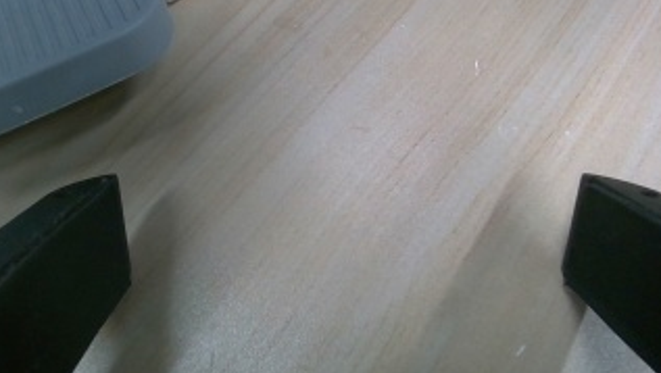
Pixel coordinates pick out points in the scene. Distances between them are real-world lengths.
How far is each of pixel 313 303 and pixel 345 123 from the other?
1.77 inches

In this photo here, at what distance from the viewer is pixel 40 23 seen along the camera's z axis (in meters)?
0.082

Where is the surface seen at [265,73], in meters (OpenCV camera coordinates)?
(-0.018, -0.030, 0.120)

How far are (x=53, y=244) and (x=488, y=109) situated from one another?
10.3 centimetres

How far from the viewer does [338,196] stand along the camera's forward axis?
10.7 cm

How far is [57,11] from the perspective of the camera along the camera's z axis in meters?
0.084

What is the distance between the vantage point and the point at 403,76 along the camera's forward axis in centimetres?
12.2

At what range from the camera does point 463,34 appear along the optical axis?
12.9 centimetres

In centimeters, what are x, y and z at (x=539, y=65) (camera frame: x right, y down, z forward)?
(5.7, -3.3, 12.6)

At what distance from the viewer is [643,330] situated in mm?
76

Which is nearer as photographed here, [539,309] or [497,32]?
[539,309]

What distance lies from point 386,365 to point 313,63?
3.02 inches

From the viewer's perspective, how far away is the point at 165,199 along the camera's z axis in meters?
0.104

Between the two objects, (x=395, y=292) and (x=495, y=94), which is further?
(x=495, y=94)

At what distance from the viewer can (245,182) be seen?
0.107 m

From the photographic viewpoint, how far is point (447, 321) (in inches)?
3.83

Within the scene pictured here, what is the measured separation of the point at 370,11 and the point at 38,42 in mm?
87

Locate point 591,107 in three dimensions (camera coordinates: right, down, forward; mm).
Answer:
(68, -21, 122)

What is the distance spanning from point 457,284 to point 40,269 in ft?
0.259

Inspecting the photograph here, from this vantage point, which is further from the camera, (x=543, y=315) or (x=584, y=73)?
(x=584, y=73)

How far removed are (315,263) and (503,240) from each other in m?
0.043
